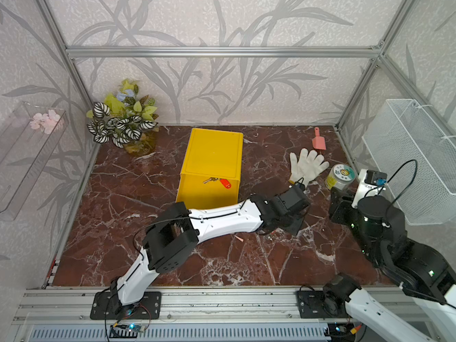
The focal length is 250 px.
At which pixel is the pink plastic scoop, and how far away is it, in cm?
(319, 143), 113.2 cm
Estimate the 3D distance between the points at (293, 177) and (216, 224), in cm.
61.5
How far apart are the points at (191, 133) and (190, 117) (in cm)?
35.5
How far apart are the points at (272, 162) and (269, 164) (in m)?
0.022
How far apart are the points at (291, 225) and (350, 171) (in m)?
0.393
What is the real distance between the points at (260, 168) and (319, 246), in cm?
36.4
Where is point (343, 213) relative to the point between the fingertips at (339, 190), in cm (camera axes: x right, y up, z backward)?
-3.7, -3.5, 9.0
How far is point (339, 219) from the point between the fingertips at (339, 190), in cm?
10.6
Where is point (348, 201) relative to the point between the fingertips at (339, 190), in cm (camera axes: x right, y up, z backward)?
-3.2, -0.6, 10.1
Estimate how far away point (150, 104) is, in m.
1.005
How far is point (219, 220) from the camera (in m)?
0.530
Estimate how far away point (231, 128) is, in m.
1.224
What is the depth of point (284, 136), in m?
1.193
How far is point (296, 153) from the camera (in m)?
1.120
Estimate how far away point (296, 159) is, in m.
1.100
